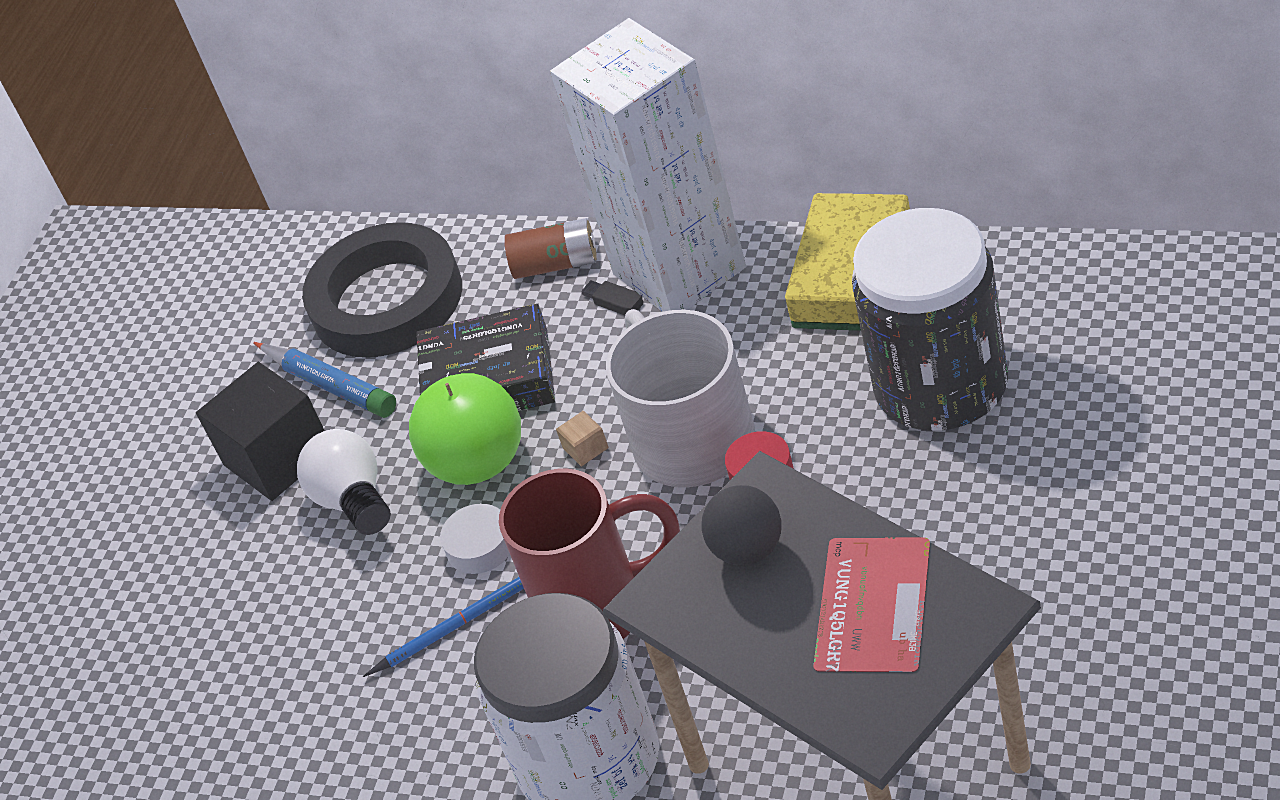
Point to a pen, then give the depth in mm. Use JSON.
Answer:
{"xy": [448, 626], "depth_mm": 1404}

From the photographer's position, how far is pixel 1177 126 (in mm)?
1810

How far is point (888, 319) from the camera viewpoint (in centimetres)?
136.5

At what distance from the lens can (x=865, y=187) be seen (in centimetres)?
194.9

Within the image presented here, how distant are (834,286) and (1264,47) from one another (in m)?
0.47

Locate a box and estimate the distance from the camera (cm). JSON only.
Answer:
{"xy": [650, 165], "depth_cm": 146.1}

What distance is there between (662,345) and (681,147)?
13.2 cm

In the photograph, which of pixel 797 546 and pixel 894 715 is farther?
pixel 797 546

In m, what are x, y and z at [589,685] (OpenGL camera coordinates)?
(-0.028, -0.156, -1.218)

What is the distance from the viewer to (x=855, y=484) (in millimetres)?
1420

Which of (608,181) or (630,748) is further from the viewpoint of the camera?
(608,181)

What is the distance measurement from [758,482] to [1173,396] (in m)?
0.33

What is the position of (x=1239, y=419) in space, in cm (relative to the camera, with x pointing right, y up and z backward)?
(37.4, -1.2, -139.0)

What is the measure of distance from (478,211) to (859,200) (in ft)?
2.06

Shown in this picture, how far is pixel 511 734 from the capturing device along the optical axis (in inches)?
48.68

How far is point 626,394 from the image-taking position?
55.25 inches

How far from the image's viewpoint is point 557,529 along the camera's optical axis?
4.535 ft

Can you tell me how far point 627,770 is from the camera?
1274 millimetres

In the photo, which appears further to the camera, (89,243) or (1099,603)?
(89,243)
